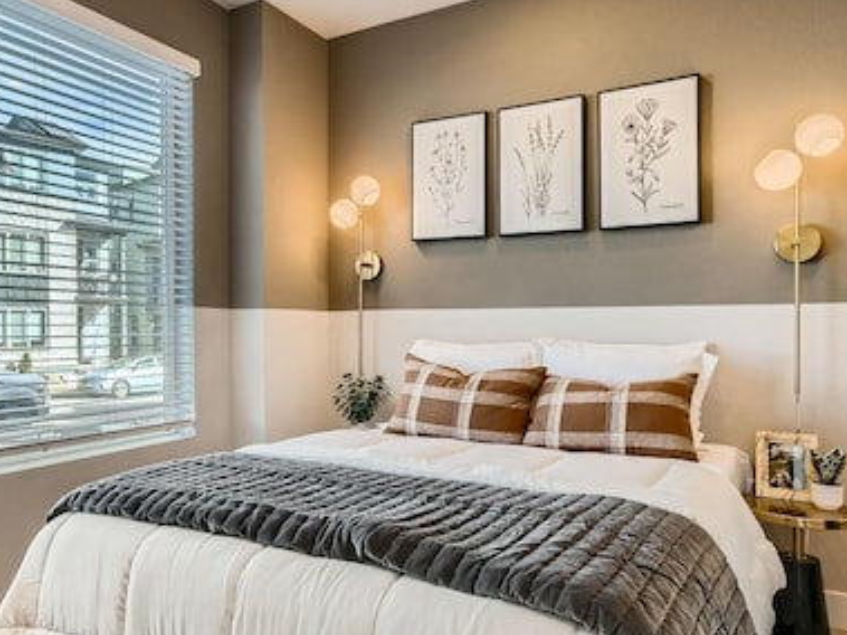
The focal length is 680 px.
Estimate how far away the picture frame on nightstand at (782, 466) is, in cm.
248.3
